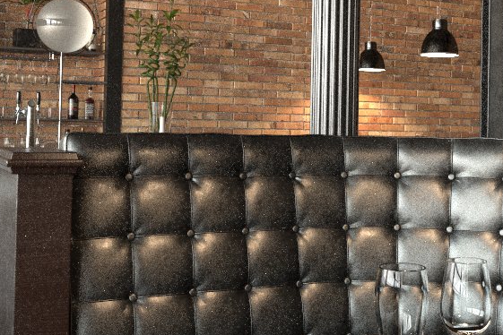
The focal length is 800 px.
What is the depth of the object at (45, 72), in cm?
655.7
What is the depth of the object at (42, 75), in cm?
670.1
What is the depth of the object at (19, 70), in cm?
645.9
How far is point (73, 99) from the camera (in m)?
6.706
